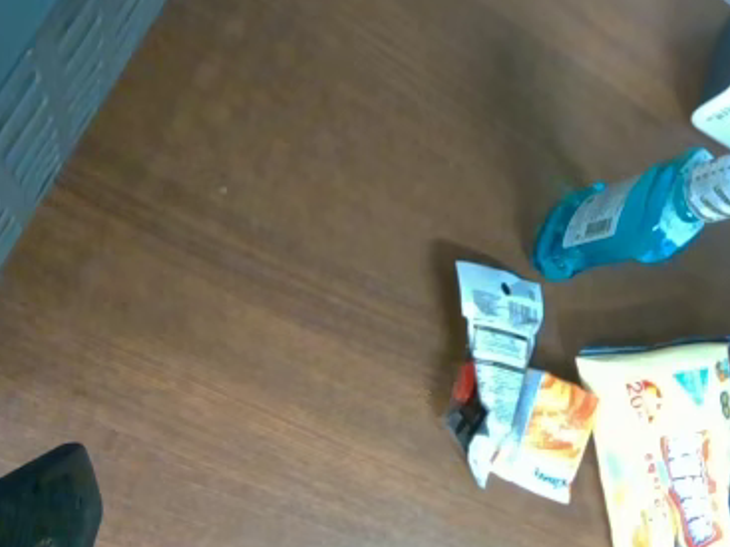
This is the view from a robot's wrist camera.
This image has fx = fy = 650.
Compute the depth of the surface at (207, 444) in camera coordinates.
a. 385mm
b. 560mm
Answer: a
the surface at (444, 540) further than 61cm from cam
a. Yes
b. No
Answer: b
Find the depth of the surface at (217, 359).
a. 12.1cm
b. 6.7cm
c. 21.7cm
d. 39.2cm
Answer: d
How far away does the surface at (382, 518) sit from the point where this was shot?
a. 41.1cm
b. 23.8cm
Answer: a
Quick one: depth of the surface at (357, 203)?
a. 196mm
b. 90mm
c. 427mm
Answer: c
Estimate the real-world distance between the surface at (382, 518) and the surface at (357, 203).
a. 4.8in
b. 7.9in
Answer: b
